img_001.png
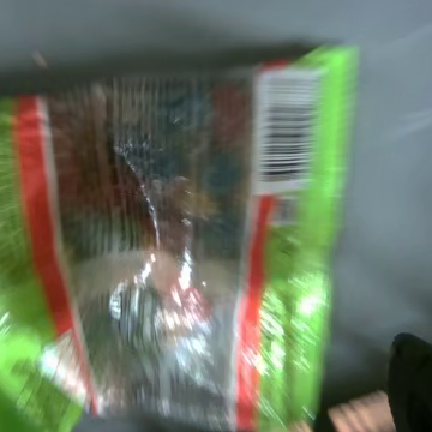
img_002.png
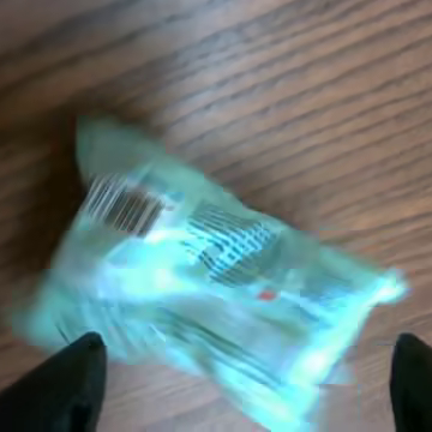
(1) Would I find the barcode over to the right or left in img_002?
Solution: left
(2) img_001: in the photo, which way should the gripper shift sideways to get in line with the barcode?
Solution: right
